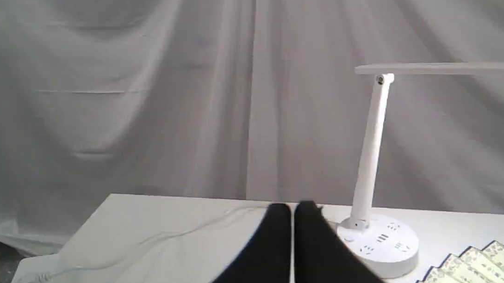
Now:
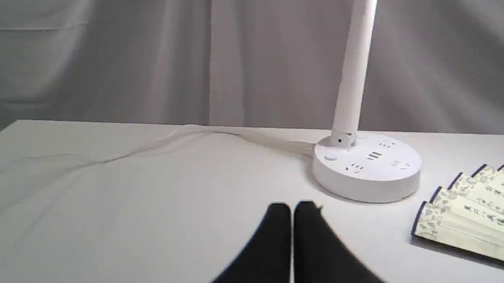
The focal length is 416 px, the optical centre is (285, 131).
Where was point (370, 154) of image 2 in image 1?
[379, 236]
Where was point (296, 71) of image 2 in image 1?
[325, 131]
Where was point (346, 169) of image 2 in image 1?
[360, 250]
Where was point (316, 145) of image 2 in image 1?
[339, 226]
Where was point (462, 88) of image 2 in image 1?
[477, 146]
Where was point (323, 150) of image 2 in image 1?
[344, 231]
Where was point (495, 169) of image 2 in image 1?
[478, 251]
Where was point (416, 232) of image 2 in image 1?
out of view
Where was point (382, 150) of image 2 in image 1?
[389, 233]
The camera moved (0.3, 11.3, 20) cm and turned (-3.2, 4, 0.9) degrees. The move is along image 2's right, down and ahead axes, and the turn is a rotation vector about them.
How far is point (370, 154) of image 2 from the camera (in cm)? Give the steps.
Same point in image 1: (379, 236)
Lens distortion: small
Without the rotation = (379, 236) rotated by (3.2, -4, -0.9) degrees = (349, 209)
Parallax in y = 209 - 154 = 55 px
Pixels from centre = 209 - 131 = 78 px
Depth = (focal length * move down - pixels from centre * move ahead) / parallax = (416 * 11.3 - 78 * 20) / 55 = (4700.8 - 1560) / 55 = 3140.8 / 55 = 57.1 cm
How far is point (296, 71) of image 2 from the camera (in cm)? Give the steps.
Same point in image 1: (325, 131)
Lens distortion: small
Without the rotation = (325, 131) rotated by (3.2, -4, -0.9) degrees = (296, 107)
Parallax in y = 107 - 71 = 36 px
Pixels from centre = 107 - 131 = -24 px
Depth = (focal length * move down - pixels from centre * move ahead) / parallax = (416 * 11.3 - (-24) * 20) / 36 = (4700.8 - (-480)) / 36 = 5180.8 / 36 = 143.9 cm
